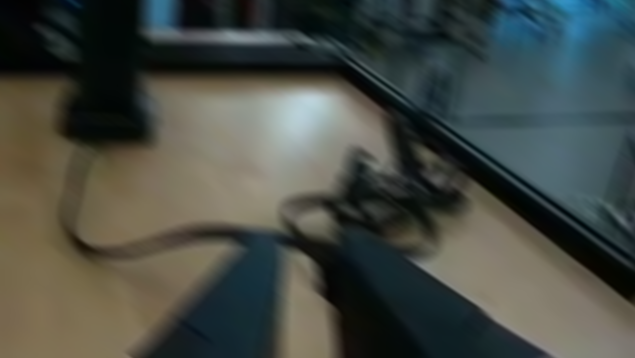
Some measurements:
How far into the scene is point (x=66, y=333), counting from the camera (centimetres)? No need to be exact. 34 cm.
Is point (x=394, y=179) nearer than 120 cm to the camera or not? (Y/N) Y.
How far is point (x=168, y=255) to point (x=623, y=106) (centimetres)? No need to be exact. 414 cm.
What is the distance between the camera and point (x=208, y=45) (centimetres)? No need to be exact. 81 cm.
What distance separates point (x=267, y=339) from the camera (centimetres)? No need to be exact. 7 cm.
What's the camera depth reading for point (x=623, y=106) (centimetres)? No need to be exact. 412 cm.
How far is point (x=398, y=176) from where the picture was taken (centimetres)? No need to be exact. 52 cm.
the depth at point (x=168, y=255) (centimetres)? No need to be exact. 42 cm.
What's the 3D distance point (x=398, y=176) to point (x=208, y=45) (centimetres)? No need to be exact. 38 cm.
